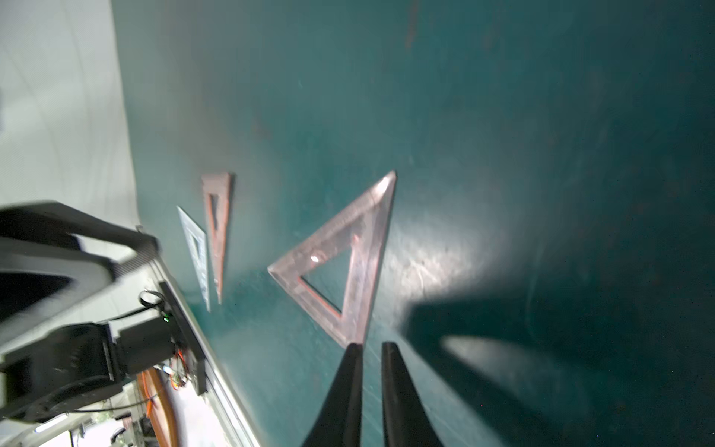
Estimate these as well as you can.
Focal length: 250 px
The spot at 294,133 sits 139 millimeters from the camera.
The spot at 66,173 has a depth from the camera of 448 millimeters.
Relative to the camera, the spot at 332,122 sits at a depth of 119 millimeters.
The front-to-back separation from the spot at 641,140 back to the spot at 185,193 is 230 millimeters.
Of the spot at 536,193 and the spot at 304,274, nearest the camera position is the spot at 536,193.
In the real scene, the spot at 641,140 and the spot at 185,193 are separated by 352 millimeters, point to point.
